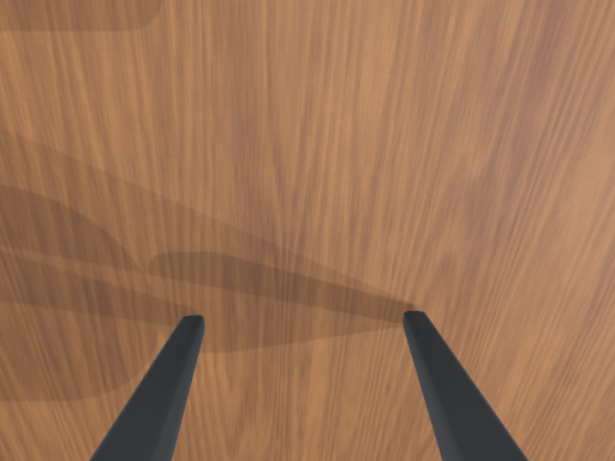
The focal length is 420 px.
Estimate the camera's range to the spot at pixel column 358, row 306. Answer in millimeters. 113 mm
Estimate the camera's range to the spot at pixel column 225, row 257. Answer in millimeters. 105 mm
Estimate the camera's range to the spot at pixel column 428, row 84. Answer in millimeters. 87 mm
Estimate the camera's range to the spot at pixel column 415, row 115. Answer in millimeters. 90 mm
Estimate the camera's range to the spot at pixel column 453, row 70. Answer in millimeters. 86 mm
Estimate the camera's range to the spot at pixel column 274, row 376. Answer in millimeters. 125 mm
